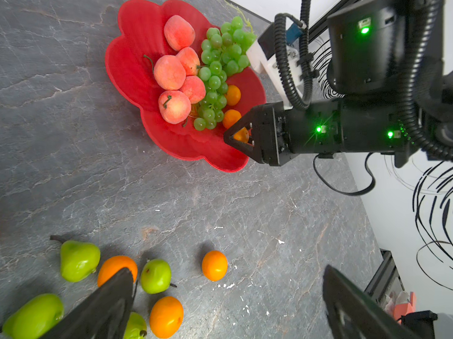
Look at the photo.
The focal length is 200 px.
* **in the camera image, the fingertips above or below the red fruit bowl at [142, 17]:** below
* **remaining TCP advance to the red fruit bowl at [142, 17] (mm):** 256
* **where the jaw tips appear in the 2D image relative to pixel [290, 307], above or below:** above
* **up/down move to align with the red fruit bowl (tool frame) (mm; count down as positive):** -123
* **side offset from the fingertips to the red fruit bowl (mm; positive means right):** -112
